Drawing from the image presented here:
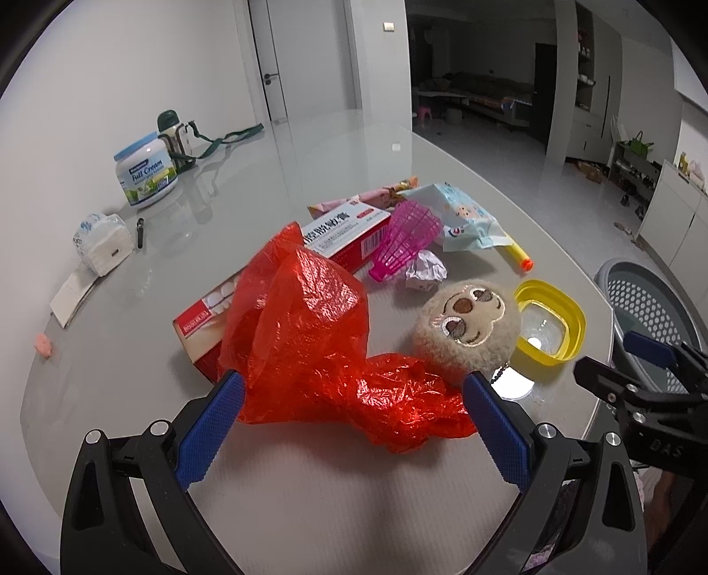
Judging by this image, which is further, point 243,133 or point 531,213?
point 531,213

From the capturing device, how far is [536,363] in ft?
0.552

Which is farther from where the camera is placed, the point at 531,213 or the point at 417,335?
the point at 531,213

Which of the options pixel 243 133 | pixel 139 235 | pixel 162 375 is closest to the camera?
pixel 162 375

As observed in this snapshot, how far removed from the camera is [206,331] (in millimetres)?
171

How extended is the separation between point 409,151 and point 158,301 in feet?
1.615

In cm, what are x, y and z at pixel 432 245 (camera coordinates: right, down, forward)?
(7.9, -5.2, 26.3)

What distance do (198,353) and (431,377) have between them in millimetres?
149

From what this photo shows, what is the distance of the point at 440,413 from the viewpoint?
0.125m

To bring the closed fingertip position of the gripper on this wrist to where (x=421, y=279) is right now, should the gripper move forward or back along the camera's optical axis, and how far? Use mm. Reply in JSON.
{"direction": "forward", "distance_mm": 76}

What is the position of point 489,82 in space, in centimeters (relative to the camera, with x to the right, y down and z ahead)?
(261.3, -414.7, 352.1)

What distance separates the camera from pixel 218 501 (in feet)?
0.402

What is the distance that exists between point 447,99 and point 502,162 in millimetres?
2641

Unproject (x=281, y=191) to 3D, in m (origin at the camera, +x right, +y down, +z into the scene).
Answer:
(-0.113, -0.164, 0.391)

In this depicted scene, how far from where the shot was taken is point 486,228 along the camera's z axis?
219 millimetres

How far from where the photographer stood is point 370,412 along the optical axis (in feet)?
0.399

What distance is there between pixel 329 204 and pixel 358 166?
0.628ft

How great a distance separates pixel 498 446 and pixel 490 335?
8.6 centimetres

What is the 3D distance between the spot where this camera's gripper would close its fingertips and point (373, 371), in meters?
0.012

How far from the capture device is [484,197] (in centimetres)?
33.3

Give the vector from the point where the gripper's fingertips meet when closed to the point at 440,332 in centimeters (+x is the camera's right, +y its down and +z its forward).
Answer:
(5.1, -1.3, 2.4)

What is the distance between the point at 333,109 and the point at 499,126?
3198 millimetres

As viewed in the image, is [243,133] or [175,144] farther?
[243,133]

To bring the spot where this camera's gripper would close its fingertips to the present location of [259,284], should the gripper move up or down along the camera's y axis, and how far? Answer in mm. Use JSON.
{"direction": "up", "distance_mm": 41}

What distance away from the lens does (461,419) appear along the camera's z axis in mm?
124

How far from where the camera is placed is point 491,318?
15.1cm

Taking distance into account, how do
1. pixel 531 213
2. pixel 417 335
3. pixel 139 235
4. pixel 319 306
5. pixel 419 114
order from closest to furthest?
pixel 319 306 → pixel 417 335 → pixel 139 235 → pixel 531 213 → pixel 419 114
